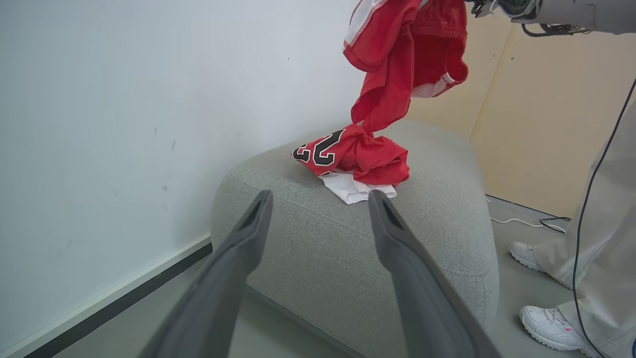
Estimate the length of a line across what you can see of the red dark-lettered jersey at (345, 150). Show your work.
Actual size ≈ 18.9 cm
Endpoints: (304, 144), (405, 161)
Apparent size = √((405 − 304)² + (161 − 144)²) = 102 px
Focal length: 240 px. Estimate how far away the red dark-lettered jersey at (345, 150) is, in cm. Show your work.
Depth = focal length × actual size ÷ apparent size = 240 × 18.9 ÷ 102 = 44.5 cm
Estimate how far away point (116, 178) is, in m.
0.417
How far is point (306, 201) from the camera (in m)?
0.421
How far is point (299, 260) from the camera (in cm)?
41.2
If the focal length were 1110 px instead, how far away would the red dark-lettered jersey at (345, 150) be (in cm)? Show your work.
Depth = focal length × actual size ÷ apparent size = 1110 × 18.9 ÷ 102 = 205.7 cm
